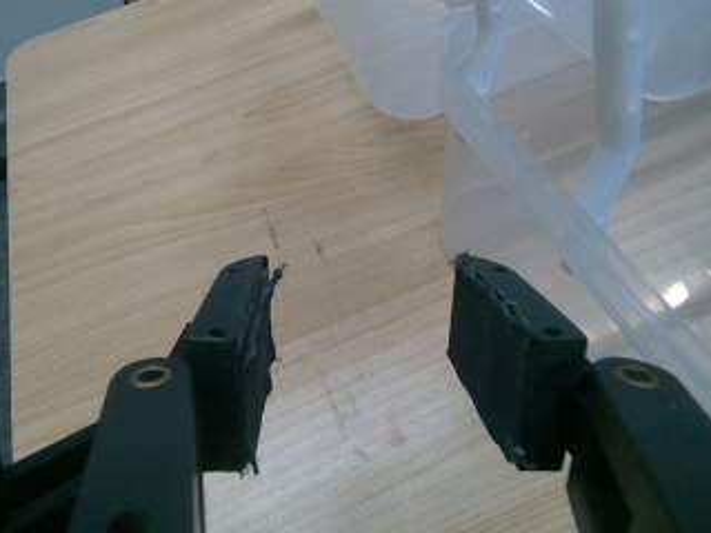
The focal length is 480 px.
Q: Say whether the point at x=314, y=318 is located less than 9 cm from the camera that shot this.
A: no
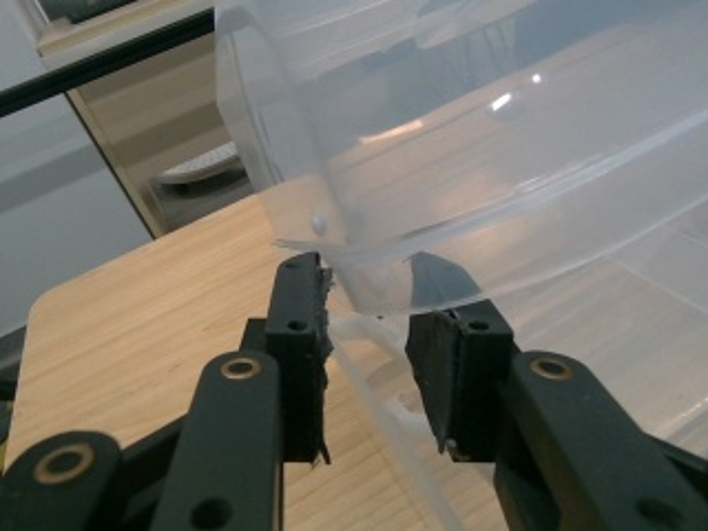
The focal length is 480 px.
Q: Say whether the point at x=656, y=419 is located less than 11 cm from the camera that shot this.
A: no
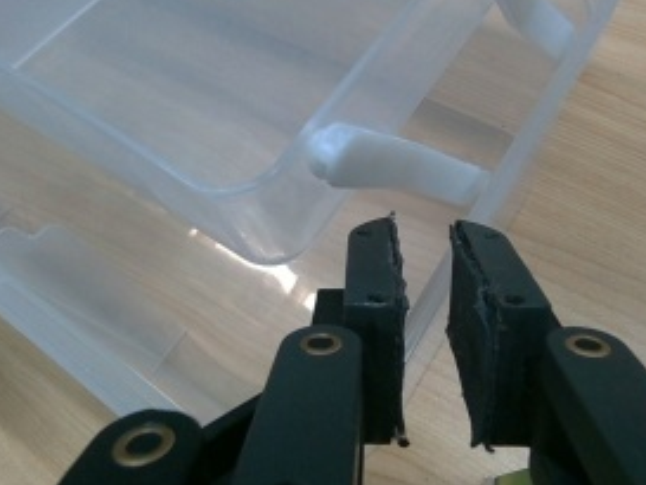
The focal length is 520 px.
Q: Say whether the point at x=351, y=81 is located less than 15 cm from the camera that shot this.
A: no
